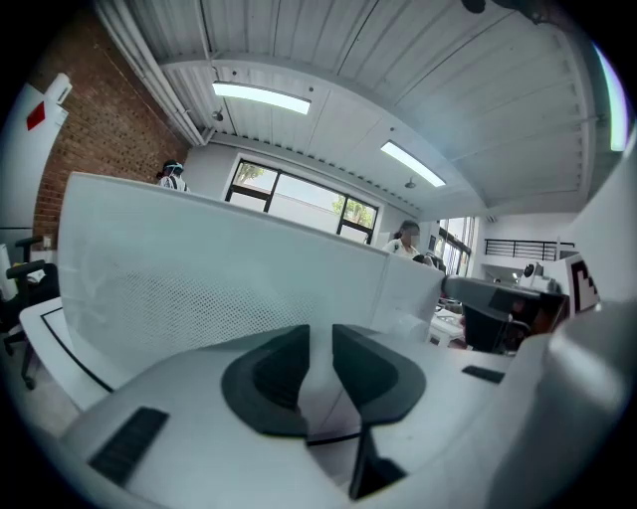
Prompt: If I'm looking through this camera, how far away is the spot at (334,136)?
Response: 81.4 in

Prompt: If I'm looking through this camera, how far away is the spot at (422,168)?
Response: 66.0 in

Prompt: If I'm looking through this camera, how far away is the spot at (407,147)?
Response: 71.3 in

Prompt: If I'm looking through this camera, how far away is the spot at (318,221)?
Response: 132.1 in

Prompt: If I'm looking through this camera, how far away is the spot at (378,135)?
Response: 70.4 in

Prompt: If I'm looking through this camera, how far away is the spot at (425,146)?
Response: 64.3 in

